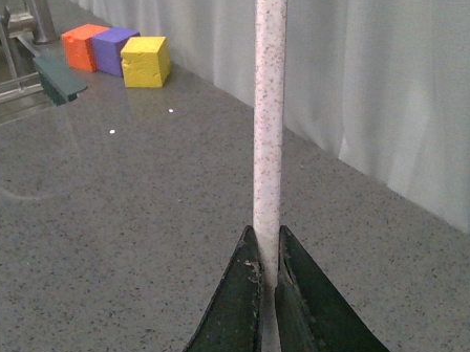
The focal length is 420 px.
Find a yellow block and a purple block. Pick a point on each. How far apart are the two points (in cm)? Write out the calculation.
Yellow block: at (147, 64), depth ≈ 63.0 cm
Purple block: at (109, 41), depth ≈ 65.7 cm
Gap across the image ≈ 7.7 cm
Depth gap = 65.7 − 63.0 = 2.7 cm
Total distance = √(gap across the image² + depth gap²) = √(7.7² + 2.7²) = 8.2 cm
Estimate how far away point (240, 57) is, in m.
0.57
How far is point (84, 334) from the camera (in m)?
0.31
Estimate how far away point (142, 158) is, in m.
0.50
